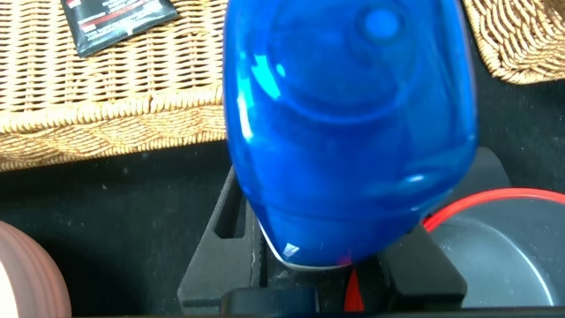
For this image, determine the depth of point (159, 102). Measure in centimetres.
Point (159, 102) sits about 13.7cm away.
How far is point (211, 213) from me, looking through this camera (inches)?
Looks like 7.5in.
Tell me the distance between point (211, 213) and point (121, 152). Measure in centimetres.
About 7.5cm apart.
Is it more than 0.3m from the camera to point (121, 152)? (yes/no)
no
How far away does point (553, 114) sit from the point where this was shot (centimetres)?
It's about 21.0cm away.
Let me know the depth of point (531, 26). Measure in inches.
Estimated at 7.1in.
